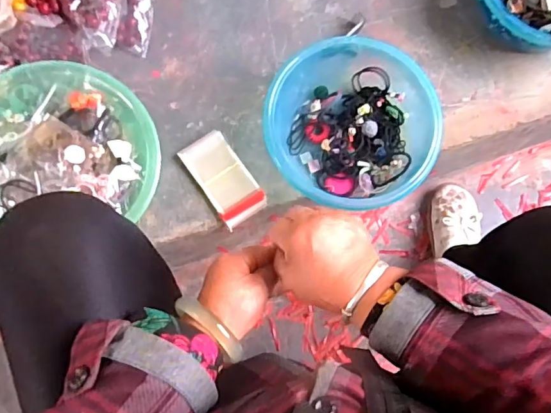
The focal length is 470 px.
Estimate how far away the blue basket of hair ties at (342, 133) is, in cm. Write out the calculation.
Edge pixels: (262, 122), (443, 122)
True size ≈ 24.7 cm
Size in the image = 443 - 262 = 181 px
Distance = focal length · true size / size in the image = 470 · 24.7 / 181 = 64.1 cm
